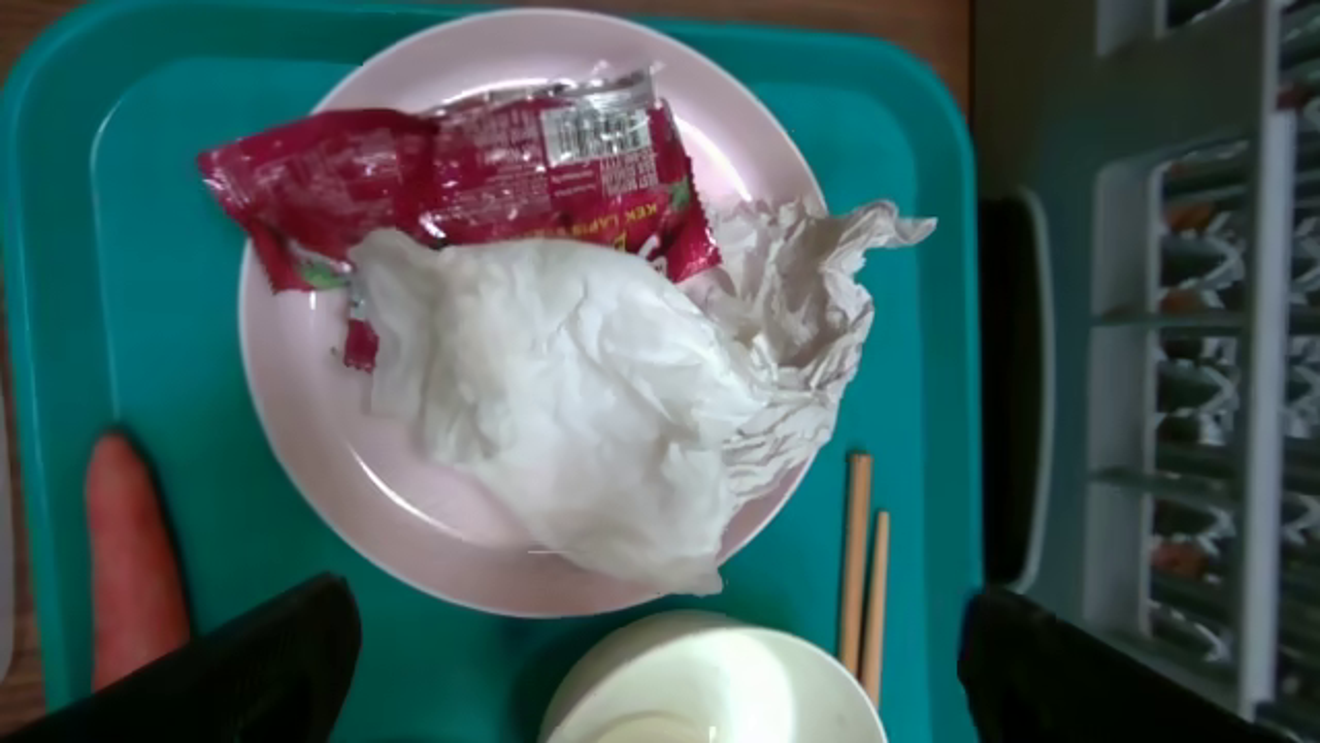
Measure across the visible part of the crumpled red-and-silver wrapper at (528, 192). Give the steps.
True span: about 12.4 cm
Opposite edges: (244, 229), (690, 172)
Span in the image = sqrt((690 - 244)^2 + (229 - 172)^2) = 450 px
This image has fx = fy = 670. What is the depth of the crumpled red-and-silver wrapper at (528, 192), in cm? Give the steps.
Depth = focal length * true span / span in the image = 670 * 12.4 / 450 = 18.5 cm
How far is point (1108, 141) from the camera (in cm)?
21.8
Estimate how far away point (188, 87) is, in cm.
19.4
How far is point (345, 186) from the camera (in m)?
0.180
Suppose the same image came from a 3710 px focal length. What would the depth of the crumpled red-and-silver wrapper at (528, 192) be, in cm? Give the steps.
Depth = focal length * true span / span in the image = 3710 * 12.4 / 450 = 102.2 cm
